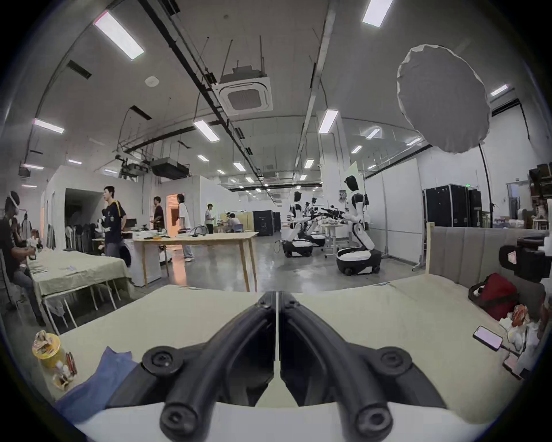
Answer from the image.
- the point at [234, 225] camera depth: 6.2 meters.
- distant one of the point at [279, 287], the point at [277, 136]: The point at [277, 136].
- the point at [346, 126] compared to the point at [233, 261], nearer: The point at [233, 261].
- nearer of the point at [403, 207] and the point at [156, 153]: The point at [403, 207].
